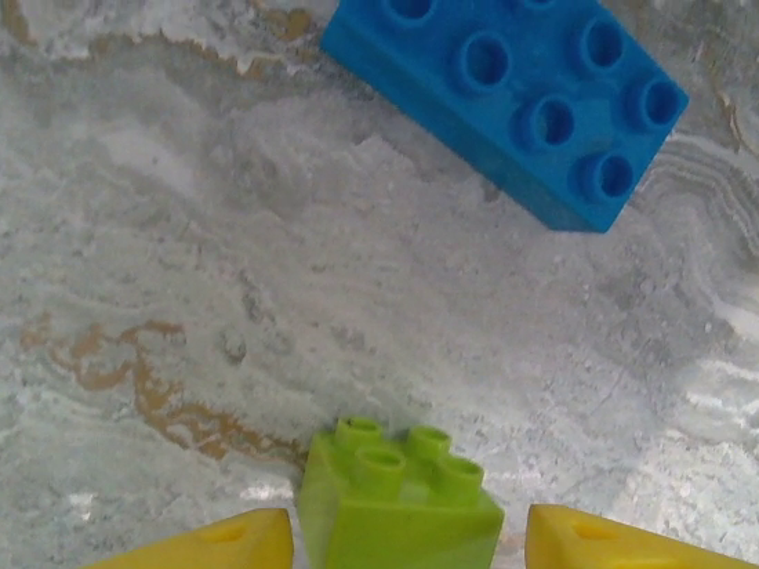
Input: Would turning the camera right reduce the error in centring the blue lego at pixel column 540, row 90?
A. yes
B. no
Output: A
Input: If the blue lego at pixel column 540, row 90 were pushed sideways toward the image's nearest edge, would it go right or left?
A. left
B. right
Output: B
